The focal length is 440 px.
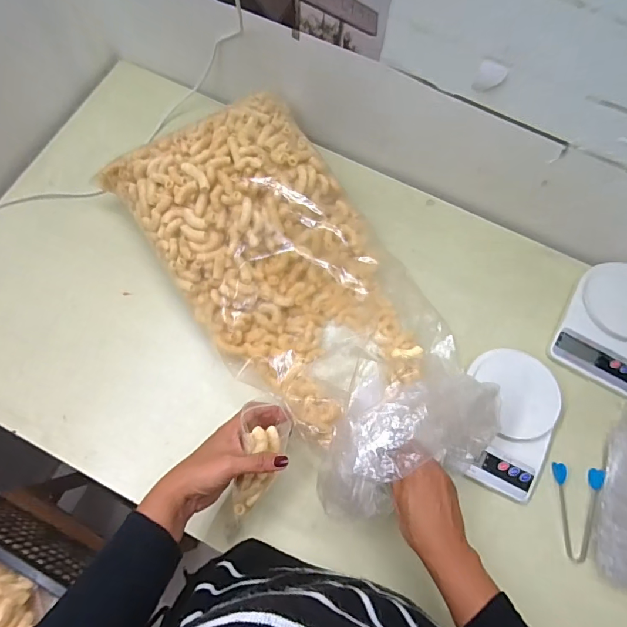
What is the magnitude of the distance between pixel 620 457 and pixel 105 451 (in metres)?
0.67

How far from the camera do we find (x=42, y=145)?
725 mm

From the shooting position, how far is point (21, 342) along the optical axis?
0.62 m

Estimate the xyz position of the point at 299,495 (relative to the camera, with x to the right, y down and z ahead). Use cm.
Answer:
(-1.8, 23.1, 55.5)

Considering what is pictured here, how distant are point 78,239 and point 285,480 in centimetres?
47.6

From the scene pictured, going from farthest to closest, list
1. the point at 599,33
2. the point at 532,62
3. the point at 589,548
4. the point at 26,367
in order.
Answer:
the point at 26,367
the point at 589,548
the point at 532,62
the point at 599,33

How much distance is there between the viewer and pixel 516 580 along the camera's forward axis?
0.53m

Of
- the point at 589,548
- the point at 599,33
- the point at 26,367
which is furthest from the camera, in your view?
the point at 26,367

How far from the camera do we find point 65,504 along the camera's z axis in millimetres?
1172

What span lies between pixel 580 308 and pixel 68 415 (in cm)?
72.5

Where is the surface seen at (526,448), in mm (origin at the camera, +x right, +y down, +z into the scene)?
(276, 174, 568)

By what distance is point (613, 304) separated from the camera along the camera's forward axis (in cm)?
61.7

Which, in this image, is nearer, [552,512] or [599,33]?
[599,33]

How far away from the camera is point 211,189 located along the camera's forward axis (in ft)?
1.82

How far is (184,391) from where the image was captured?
0.59 m

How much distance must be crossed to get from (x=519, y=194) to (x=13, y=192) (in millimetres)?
769

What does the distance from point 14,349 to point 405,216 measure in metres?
0.61

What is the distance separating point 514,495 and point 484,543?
0.07 m

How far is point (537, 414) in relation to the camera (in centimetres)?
57.1

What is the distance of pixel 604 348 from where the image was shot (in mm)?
611

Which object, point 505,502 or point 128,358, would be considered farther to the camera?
point 128,358

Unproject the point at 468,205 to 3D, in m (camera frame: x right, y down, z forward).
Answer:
(0.246, -0.171, 0.698)

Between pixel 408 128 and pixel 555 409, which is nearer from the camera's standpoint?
pixel 555 409
